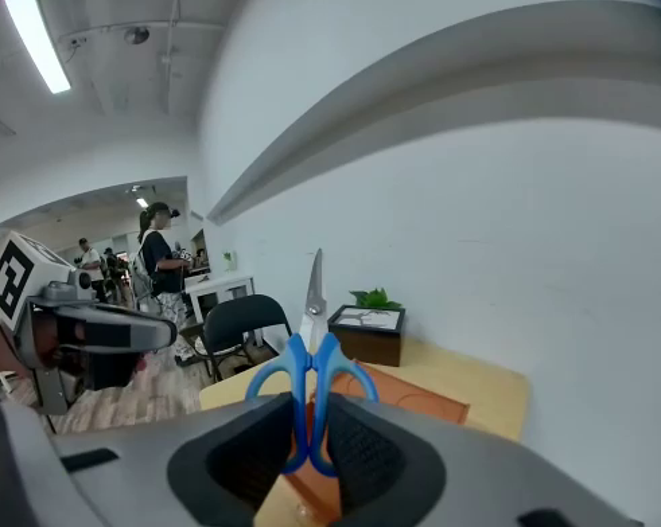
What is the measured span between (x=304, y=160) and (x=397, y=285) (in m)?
0.735

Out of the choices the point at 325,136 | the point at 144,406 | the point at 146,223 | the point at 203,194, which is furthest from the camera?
the point at 203,194

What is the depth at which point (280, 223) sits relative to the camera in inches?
50.17

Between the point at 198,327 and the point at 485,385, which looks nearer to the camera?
the point at 485,385

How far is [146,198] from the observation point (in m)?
3.656

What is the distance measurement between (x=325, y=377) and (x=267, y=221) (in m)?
1.454

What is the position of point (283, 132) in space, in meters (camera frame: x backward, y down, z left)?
(-0.767, -0.544, 0.181)

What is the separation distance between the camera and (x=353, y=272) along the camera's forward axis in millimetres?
837

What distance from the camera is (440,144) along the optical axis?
48.9 centimetres

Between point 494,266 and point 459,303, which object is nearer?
point 494,266

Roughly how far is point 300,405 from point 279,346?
1.965 m

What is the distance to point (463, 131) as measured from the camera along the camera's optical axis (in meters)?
0.435

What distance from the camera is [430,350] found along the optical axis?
0.559 meters

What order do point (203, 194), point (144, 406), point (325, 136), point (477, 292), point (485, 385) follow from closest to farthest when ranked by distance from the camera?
1. point (485, 385)
2. point (477, 292)
3. point (325, 136)
4. point (144, 406)
5. point (203, 194)

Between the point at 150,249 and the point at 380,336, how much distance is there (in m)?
2.075

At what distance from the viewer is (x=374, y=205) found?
2.294 ft

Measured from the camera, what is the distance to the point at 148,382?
54.14 inches

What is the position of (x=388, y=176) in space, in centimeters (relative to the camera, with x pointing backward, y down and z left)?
(-63.9, -28.1, -18.7)

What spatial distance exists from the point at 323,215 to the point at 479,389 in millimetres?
847

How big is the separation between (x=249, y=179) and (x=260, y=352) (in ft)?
5.698

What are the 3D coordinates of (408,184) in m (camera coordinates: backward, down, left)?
(-0.591, -0.239, -0.233)

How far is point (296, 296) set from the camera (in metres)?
1.284

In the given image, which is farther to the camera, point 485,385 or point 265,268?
point 265,268
